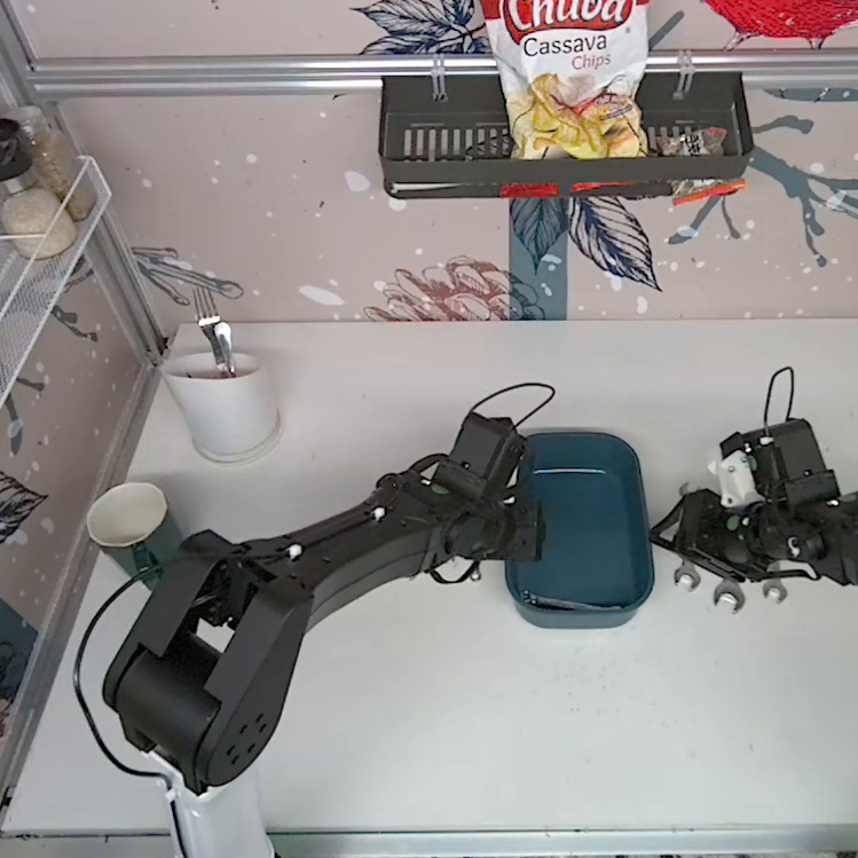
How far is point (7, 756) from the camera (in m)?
0.905
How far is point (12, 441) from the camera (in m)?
0.965
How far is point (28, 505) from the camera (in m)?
0.988
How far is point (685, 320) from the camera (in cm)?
126.0
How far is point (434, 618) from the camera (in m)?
0.945
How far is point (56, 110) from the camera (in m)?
0.979
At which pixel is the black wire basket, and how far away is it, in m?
(438, 135), 0.960 m
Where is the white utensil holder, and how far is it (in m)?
(236, 417), 1.033 m
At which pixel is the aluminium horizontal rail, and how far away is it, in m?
(55, 73), 0.949 m
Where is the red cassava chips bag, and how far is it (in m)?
(568, 10), 0.815 m
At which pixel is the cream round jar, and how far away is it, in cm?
(34, 225), 84.8 cm
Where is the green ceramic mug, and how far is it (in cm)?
(130, 519), 95.8 cm
